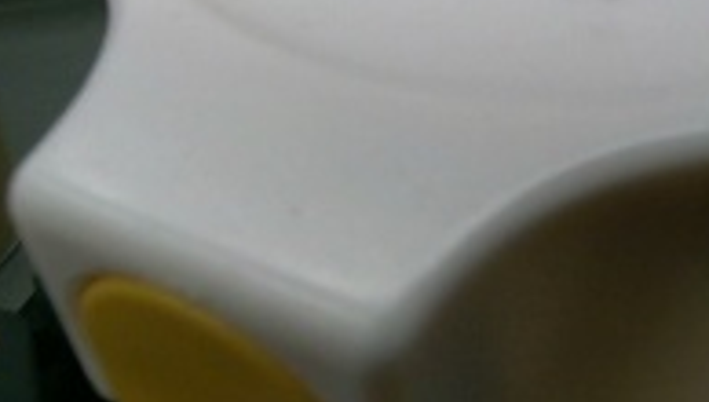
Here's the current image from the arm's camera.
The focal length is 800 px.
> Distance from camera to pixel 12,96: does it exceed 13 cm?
Yes
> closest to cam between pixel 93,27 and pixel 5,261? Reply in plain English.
Looks like pixel 5,261.
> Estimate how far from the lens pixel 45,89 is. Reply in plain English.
Estimated at 27.0 cm.
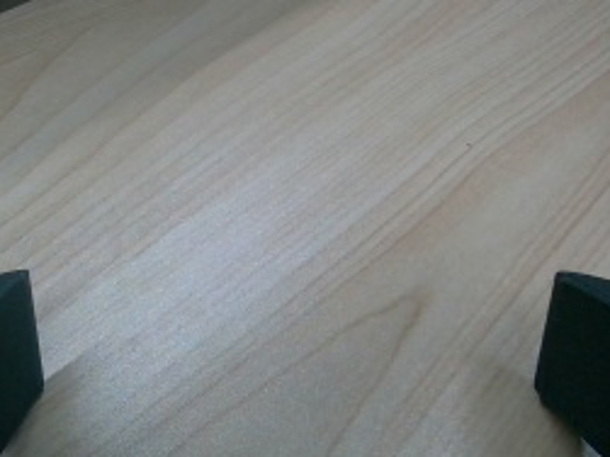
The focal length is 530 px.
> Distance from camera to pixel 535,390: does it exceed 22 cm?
No
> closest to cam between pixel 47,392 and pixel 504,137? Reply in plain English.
Looks like pixel 47,392.
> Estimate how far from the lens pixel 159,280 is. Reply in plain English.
Estimated at 10.7 cm.
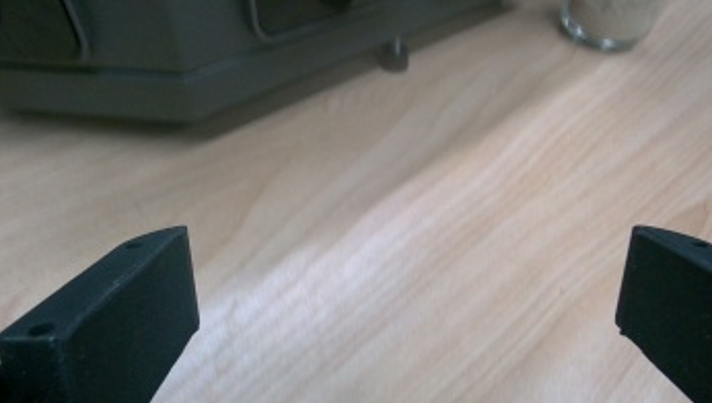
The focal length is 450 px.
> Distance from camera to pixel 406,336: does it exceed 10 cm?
Yes
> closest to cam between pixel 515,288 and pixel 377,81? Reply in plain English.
Looks like pixel 515,288.
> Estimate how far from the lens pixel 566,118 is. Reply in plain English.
Estimated at 23.0 cm.
